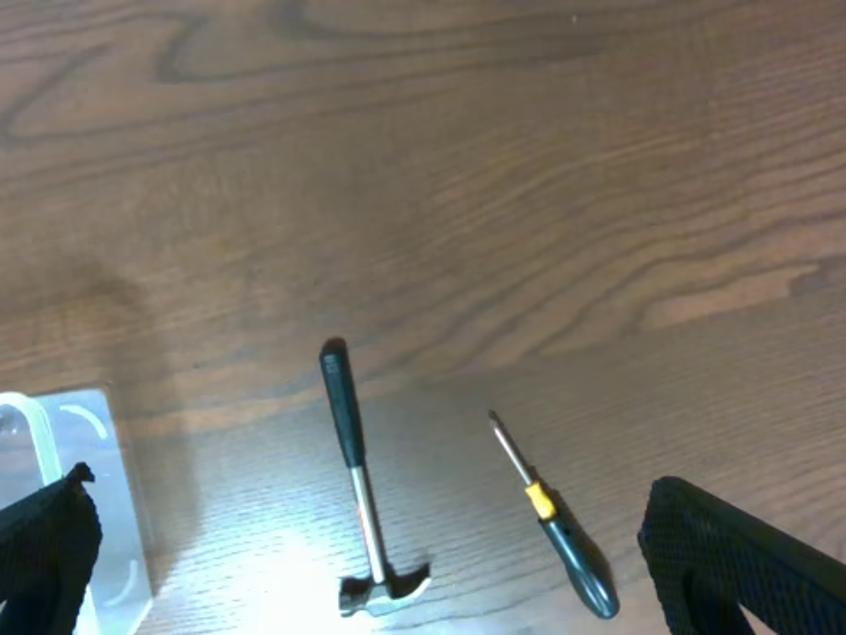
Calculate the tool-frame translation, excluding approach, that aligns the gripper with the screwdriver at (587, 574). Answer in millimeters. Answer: You'd move 145 mm to the right and 239 mm down.
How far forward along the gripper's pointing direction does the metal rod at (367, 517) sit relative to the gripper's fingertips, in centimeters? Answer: 23.0 cm along the approach axis.
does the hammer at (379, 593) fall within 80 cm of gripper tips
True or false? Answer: true
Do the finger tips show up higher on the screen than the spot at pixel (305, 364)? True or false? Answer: False.
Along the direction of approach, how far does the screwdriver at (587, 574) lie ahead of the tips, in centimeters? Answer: About 19.9 cm, forward only.
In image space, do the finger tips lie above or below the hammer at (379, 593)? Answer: The finger tips appear above the hammer at (379, 593) in the camera image.
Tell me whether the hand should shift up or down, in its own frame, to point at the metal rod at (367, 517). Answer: To aim directly at the metal rod at (367, 517), the end effector must shift, in its own frame, down.
